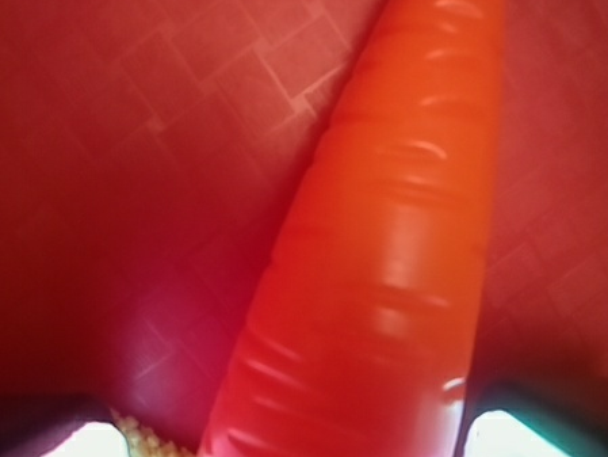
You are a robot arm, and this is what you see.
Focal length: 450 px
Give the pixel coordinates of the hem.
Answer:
not in view
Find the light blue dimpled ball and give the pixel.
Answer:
not in this picture
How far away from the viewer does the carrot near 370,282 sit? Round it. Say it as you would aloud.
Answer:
four centimetres
